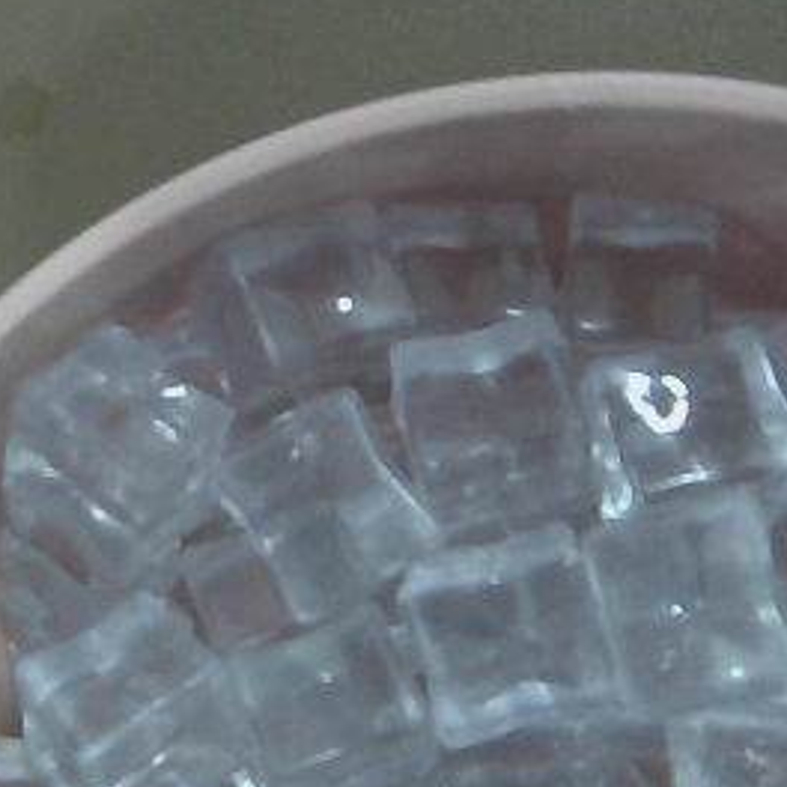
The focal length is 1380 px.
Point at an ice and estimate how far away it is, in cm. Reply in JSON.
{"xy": [517, 591], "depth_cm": 19.1}
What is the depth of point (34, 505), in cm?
19.9
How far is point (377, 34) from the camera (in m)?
0.231
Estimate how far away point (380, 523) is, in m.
0.193
